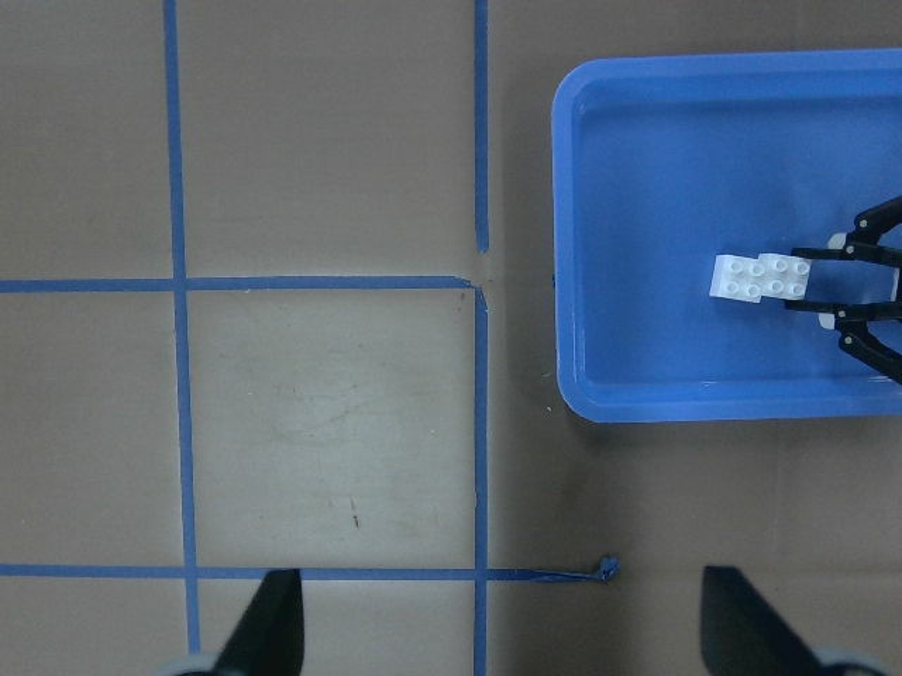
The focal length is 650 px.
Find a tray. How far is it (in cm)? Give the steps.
Position in the image: (592, 409)
Edges: (725, 55), (733, 418)
Span in the image = sqrt((733 - 725)**2 + (418 - 55)**2) = 363 px
True span ~ 26.4 cm
Distance from the camera = focal length * true span / span in the image = 650 * 26.4 / 363 = 47.3 cm
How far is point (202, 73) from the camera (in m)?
0.51
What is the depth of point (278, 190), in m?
0.51
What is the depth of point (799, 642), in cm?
11.2
